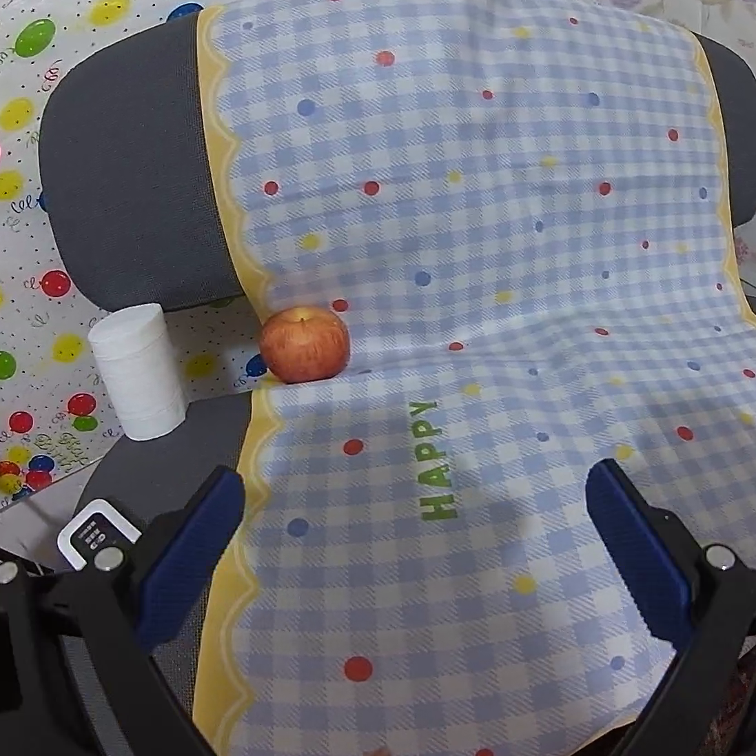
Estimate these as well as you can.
If the gripper fingers can only open to 6 cm, is the apple narrow enough to fit between them? True or false?
false
In the wrist camera image, does the blue checked cloth at 497,178 need to be moved right or left to be at the apple?
left
Ignoring left and right, is the blue checked cloth at 497,178 up or down from the apple in the picture?
up
Someone wants to drag the white roll to the blue checked cloth at 497,178. Do they drag it right or left in the picture?
right
If the robot picked up the blue checked cloth at 497,178, which way would it have to carry it in the image to reach the white roll, down or up?
down
